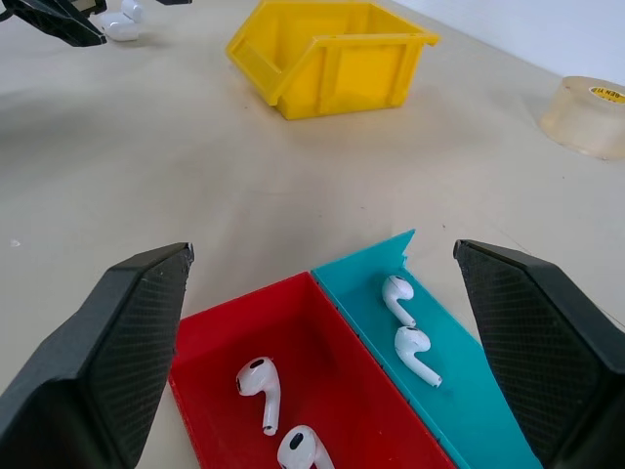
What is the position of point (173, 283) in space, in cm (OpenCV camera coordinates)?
(-3.1, 1.2, 8.9)

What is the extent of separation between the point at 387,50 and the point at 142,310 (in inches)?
14.97

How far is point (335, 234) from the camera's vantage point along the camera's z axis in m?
0.288

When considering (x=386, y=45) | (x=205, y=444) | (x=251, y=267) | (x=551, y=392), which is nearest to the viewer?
(x=551, y=392)

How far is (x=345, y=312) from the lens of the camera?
18.8cm

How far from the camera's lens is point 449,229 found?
31.0 cm

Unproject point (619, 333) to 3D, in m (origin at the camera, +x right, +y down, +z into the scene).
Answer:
(0.051, 0.017, 0.062)

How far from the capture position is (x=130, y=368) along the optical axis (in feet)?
0.216

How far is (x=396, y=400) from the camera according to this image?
6.35 inches

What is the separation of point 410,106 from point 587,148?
206 mm

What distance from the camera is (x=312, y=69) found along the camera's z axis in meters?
0.352

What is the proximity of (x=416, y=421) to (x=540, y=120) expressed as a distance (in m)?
0.466

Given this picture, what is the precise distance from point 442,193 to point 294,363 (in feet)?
0.718

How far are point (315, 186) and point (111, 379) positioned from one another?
27.9 centimetres

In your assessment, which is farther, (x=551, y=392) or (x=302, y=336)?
(x=302, y=336)

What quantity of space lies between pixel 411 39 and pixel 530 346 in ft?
1.252

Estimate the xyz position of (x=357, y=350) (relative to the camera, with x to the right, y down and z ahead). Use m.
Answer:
(0.024, 0.055, 0.179)

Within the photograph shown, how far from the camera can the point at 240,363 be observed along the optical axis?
0.651 feet

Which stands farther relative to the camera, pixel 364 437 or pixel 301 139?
pixel 301 139

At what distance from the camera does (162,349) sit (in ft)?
0.259

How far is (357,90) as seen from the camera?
0.399m

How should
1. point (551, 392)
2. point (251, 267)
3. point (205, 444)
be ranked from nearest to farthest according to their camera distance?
point (551, 392)
point (205, 444)
point (251, 267)
